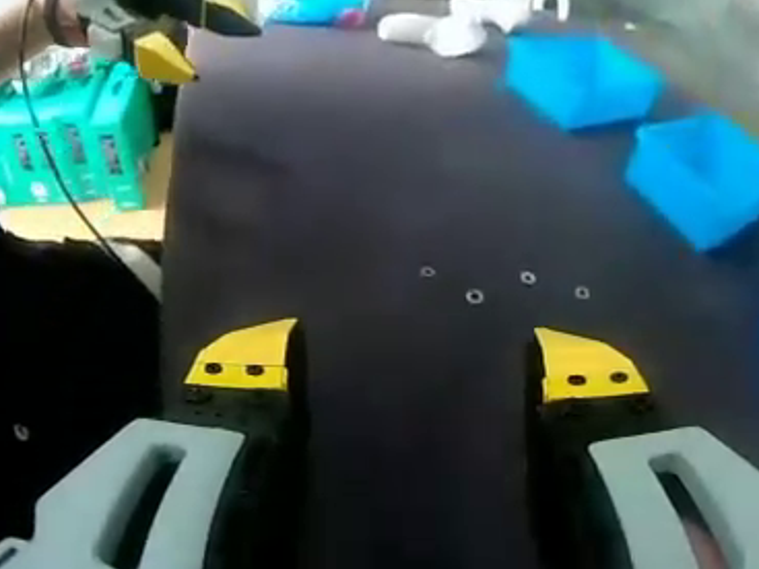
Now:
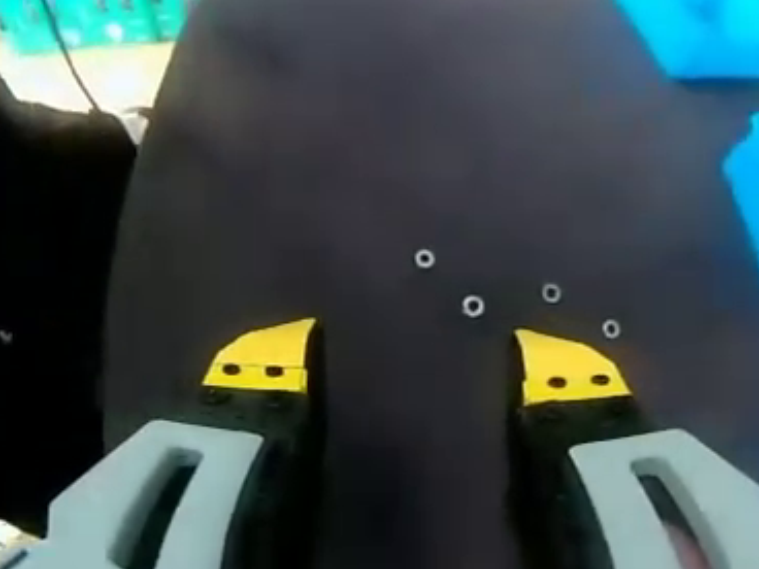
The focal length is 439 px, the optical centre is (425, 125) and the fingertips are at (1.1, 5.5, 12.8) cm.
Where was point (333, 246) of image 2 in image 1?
[351, 277]
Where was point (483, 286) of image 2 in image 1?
[476, 282]
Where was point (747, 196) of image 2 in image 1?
[652, 191]
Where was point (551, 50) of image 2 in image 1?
[470, 127]
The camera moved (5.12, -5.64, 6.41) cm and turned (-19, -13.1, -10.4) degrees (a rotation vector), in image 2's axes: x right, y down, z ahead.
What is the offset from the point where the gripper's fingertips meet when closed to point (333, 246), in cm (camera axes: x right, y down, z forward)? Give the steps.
Match in image 1: (351, 277)
Lens distortion: small
Without the rotation = (351, 277) rotated by (19, 13.1, 10.4) degrees = (442, 119)
Shift in y = 119 - 246 = -127 px
Pixels from centre = 119 - 125 = -6 px
Depth = (focal length * move down - pixels from centre * move ahead) / shift = (439 * (-5.64) - (-6) * 6.41) / (-127) = (-2475.96 - (-38.46)) / (-127) = -2437.5 / (-127) = 19.2 cm
Right of the camera: about -4.2 cm
Down from the camera: about 5.5 cm
Offset = (right, down, depth) - fingertips = (-4.2, 5.5, 19.2) - (1.1, 5.5, 12.8) = (-5.3, 0.0, 6.4) cm
Between the fingers? no
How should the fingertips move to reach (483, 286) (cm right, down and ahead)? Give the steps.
Match in image 1: (476, 282)
Lens distortion: small
Without the rotation = (476, 282) rotated by (19, 13.1, 10.4) degrees = (560, 149)
Shift in y = 149 - 286 = -137 px
Pixels from centre = 149 - 125 = 24 px
Depth = (focal length * move down - pixels from centre * move ahead) / shift = (439 * (-5.64) - 24 * 6.41) / (-137) = (-2475.96 - 153.84) / (-137) = -2629.8 / (-137) = 19.2 cm
Right of the camera: about 2.6 cm
Down from the camera: about 7.4 cm
Offset = (right, down, depth) - fingertips = (2.6, 7.4, 19.2) - (1.1, 5.5, 12.8) = (1.5, 1.9, 6.4) cm
Between the fingers? no
